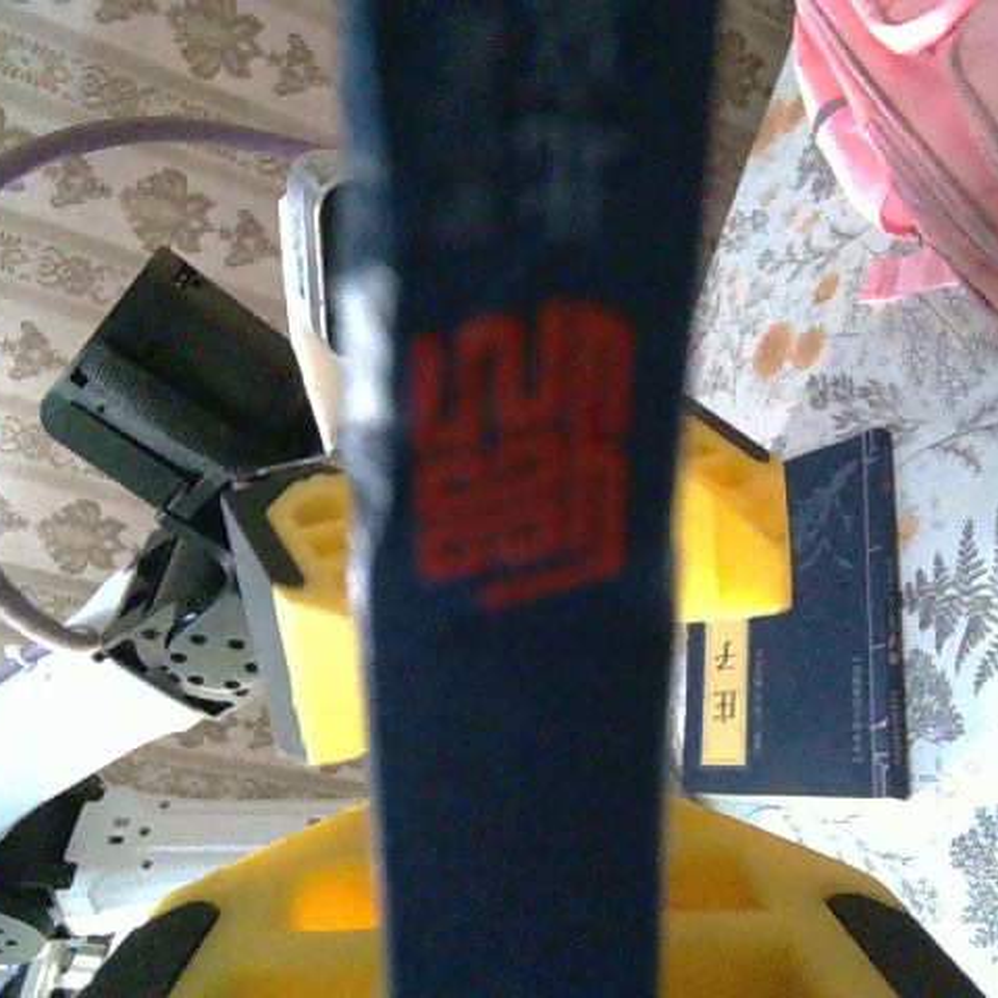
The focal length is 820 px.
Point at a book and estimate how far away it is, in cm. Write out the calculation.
Pixel: (797, 691)
Opposite edges: (795, 458), (795, 795)
Size in pixels = 795 - 458 = 337 px
True size ≈ 18.3 cm
Distance from the camera = focal length × true size / size in pixels = 820 × 18.3 / 337 = 44.5 cm
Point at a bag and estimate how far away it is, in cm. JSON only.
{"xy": [994, 129], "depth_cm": 28.2}
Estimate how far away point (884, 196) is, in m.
0.39
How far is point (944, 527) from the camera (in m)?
0.37
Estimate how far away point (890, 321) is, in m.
0.45
